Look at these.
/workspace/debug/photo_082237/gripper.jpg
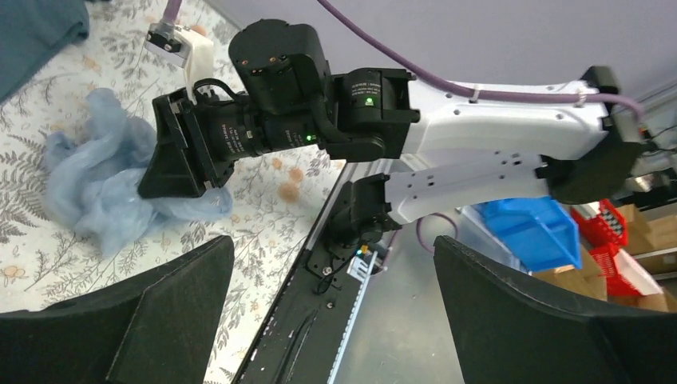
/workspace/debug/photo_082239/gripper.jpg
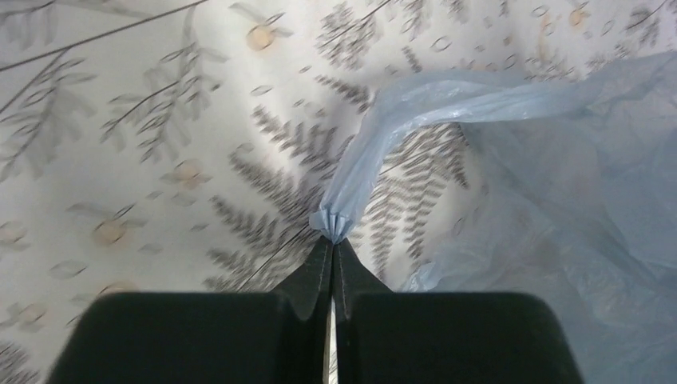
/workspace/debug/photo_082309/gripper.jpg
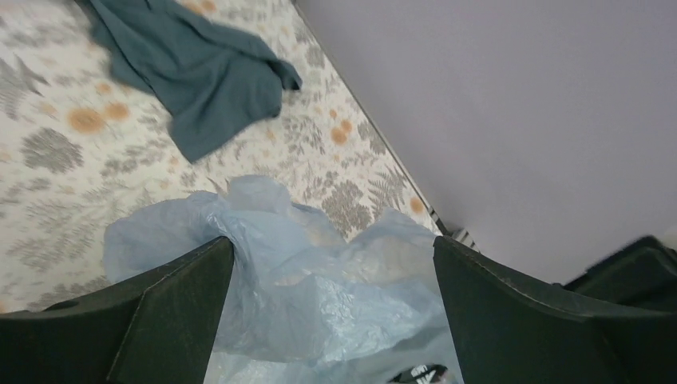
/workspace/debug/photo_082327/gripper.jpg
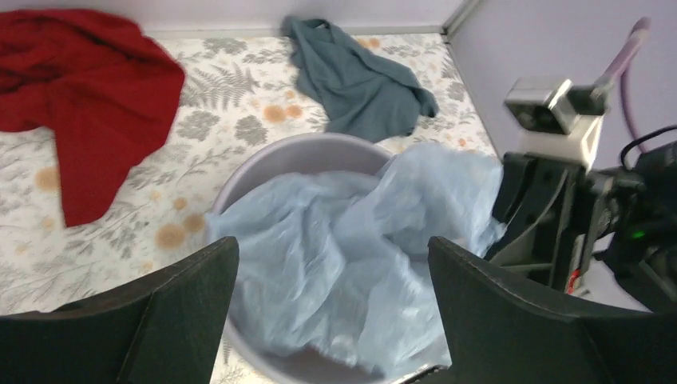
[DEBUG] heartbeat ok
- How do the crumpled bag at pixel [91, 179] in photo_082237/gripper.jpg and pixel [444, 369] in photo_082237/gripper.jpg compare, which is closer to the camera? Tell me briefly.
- The crumpled bag at pixel [91, 179] in photo_082237/gripper.jpg sits closer.
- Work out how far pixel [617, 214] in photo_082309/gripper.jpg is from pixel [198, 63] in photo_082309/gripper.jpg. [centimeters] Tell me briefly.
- roughly 78.8 centimetres
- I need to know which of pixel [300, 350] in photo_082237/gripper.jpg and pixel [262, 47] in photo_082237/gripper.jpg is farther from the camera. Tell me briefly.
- It's pixel [300, 350] in photo_082237/gripper.jpg.
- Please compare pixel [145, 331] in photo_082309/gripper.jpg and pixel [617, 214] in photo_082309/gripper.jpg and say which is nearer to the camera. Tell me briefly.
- Closer: pixel [145, 331] in photo_082309/gripper.jpg
